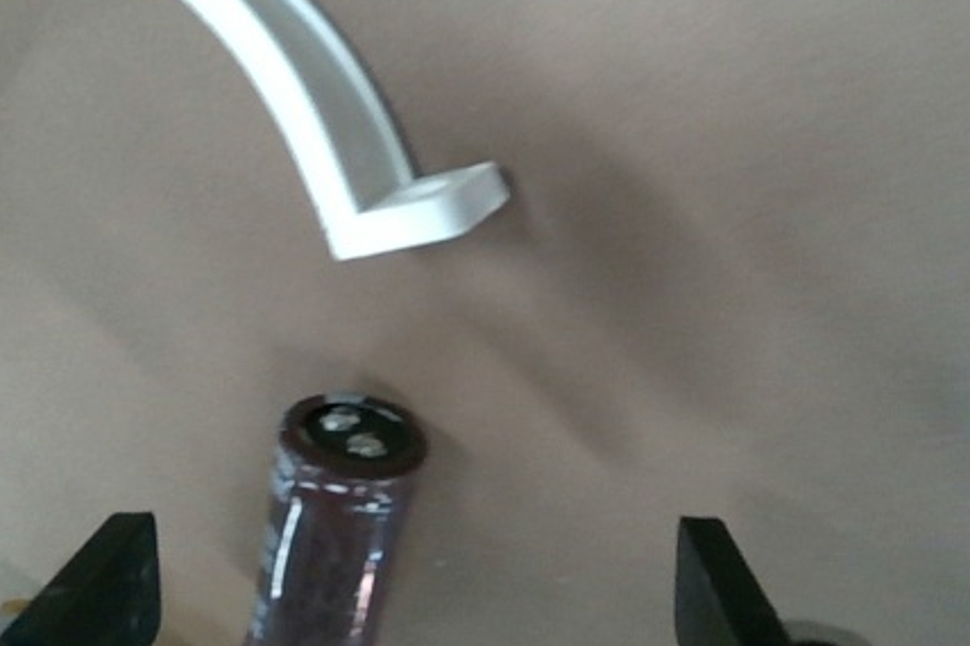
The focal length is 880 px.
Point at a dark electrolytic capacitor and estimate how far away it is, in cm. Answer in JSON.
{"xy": [334, 549], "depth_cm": 17.0}
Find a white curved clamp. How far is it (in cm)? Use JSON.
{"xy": [431, 200], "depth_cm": 14.8}
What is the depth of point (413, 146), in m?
0.171
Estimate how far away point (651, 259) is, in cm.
16.5
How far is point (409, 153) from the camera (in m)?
0.171
